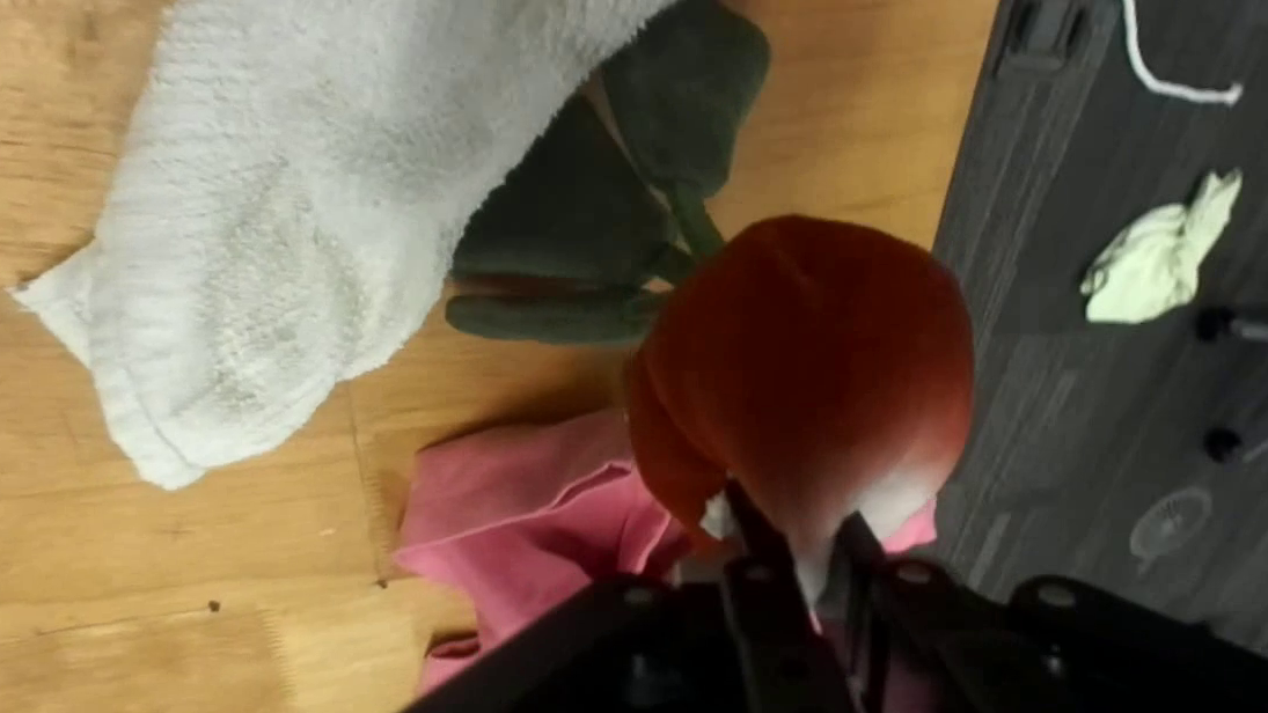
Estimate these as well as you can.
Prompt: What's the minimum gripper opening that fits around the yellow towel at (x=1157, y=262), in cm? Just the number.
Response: 26.4

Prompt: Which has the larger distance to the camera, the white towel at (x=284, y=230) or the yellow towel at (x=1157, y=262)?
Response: yellow towel

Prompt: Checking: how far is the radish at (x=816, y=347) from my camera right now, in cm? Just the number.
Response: 15.3

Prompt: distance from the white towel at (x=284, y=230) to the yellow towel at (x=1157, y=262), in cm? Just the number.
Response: 144.9

